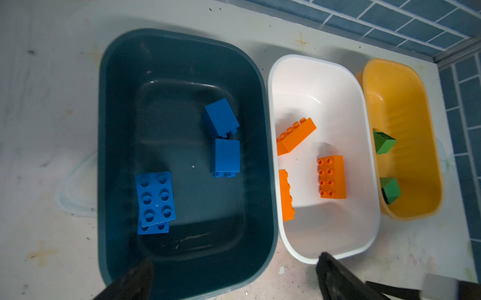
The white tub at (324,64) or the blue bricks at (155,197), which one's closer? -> The blue bricks is in front.
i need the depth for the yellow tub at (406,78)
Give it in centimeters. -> Its depth is about 30.1cm.
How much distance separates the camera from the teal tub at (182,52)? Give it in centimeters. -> Somewhere near 18.9cm.
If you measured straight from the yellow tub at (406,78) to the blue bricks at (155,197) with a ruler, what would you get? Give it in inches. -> It comes to 17.4in.
